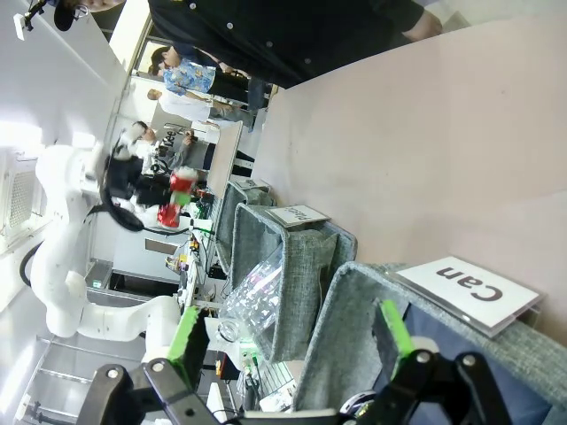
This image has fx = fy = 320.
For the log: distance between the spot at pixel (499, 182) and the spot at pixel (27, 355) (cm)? About 436.1 cm
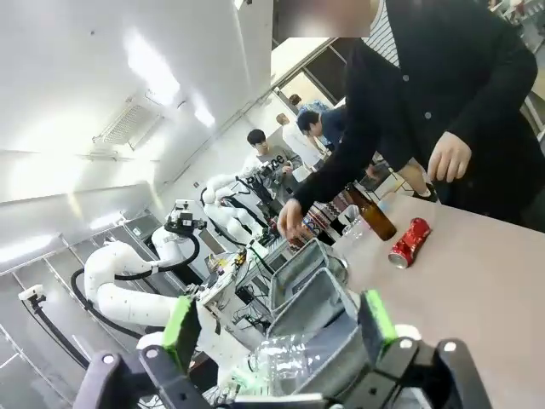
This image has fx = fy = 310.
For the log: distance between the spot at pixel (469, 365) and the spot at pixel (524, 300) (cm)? About 38.1 cm
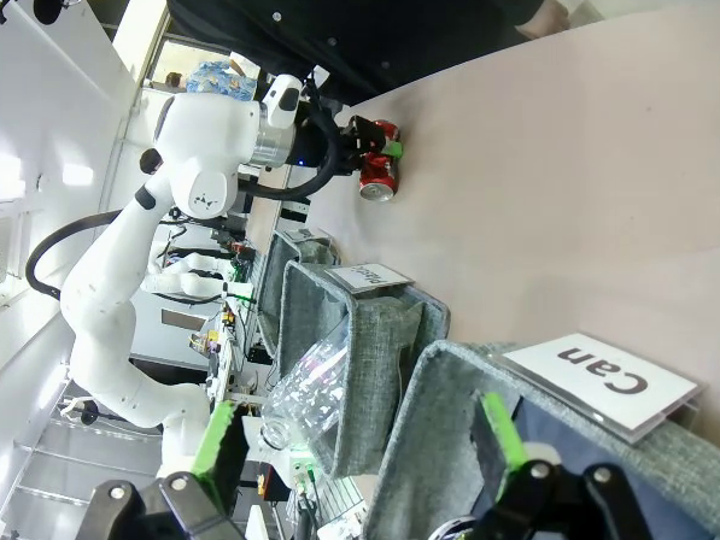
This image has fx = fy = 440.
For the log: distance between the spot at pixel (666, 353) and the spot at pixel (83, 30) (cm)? About 412.1 cm
